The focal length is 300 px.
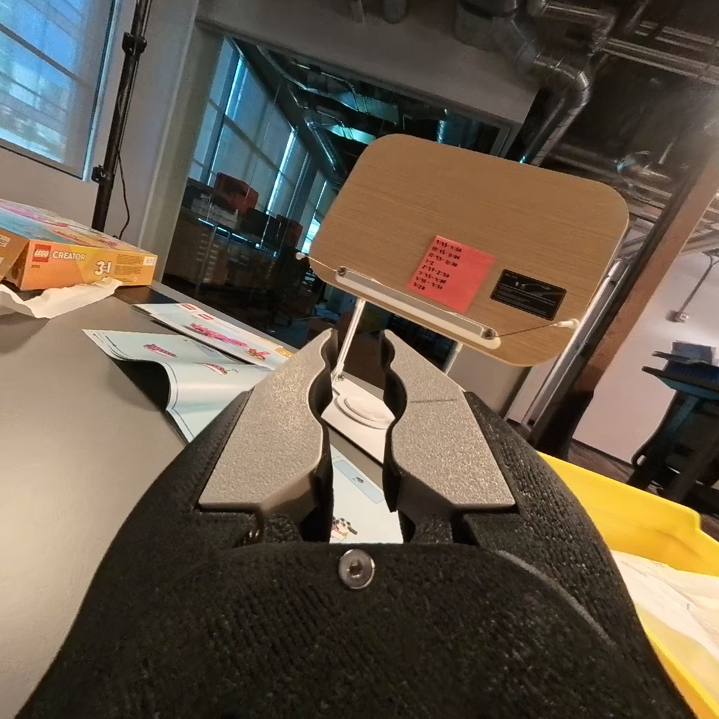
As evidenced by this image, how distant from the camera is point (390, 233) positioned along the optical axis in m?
0.396

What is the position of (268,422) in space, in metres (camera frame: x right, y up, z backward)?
(-0.025, -0.018, -0.084)

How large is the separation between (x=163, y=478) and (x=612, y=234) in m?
0.450

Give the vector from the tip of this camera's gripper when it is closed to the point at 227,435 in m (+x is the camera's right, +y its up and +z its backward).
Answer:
(-0.035, -0.034, 0.073)

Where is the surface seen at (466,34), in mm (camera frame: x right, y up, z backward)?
(783, 2371, -2202)

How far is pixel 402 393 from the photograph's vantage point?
0.096 meters

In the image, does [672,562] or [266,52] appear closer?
[672,562]

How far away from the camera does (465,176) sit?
386mm

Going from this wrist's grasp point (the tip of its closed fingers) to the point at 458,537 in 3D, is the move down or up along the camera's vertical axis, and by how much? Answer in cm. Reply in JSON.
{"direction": "down", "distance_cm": 5.1}

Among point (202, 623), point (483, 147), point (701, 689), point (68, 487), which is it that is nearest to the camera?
point (202, 623)

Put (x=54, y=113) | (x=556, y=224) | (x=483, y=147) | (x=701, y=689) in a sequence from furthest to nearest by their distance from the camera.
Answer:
(x=483, y=147) → (x=54, y=113) → (x=556, y=224) → (x=701, y=689)

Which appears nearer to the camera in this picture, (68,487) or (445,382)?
(445,382)

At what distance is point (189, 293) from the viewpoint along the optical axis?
3498mm

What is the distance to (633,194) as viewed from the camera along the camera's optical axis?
279.3 centimetres

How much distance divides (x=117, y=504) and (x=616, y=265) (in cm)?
511.0

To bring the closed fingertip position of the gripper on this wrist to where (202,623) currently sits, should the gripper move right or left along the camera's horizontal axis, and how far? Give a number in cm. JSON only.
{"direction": "left", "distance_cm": 2.3}

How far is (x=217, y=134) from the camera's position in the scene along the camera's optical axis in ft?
12.368

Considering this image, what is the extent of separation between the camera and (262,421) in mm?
84

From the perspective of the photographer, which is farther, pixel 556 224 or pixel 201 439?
pixel 556 224

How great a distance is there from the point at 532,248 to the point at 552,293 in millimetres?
60

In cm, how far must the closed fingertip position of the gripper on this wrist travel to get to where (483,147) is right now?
438.3

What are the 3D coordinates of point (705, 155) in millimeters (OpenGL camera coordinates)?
(2443, 1439, -2128)

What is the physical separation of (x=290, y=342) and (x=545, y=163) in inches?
125.70

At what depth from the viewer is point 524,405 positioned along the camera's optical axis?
12.702ft

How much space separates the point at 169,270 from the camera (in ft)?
11.339

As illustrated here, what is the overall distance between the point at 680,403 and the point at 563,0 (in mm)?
2557

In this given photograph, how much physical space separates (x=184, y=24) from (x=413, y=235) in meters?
3.719
